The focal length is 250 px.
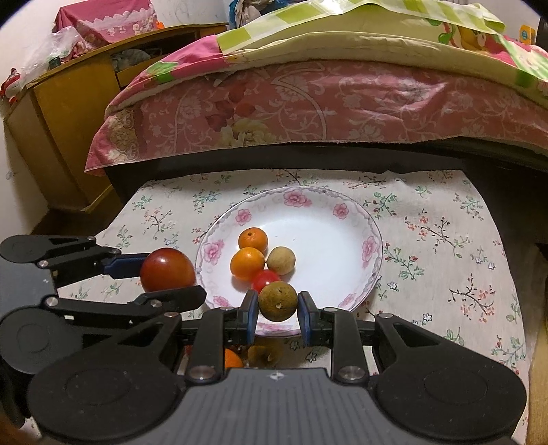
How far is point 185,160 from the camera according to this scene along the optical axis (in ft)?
1.338

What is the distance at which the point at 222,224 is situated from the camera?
0.938 ft

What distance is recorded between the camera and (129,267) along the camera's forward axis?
0.166 meters

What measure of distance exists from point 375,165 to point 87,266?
1.151 ft

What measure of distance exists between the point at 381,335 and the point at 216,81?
372mm

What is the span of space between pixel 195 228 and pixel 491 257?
0.373 metres

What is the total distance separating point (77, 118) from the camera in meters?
0.598

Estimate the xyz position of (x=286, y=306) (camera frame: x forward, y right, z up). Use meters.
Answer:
(0.136, 0.005, -0.038)

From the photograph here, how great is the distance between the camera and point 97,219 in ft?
2.511

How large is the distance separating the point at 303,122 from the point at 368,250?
0.195m

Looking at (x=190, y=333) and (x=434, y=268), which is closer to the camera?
(x=190, y=333)

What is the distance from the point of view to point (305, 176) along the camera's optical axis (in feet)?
1.187

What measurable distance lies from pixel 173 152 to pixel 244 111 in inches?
5.87

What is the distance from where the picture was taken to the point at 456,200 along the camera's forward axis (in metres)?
0.275

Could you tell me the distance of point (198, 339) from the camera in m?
0.073

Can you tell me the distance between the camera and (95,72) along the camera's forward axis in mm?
599

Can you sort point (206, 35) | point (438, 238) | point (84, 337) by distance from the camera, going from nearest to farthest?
point (84, 337) < point (438, 238) < point (206, 35)

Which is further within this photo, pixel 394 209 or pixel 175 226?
pixel 175 226

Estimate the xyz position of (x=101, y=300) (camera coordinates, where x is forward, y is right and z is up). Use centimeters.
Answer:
(27.1, -23.0, -8.3)

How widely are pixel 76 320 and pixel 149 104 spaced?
41.0 cm

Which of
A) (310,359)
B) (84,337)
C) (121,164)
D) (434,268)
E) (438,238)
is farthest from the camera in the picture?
(121,164)

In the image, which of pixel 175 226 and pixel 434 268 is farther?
pixel 175 226

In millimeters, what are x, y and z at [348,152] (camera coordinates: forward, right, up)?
(328, 98, 116)
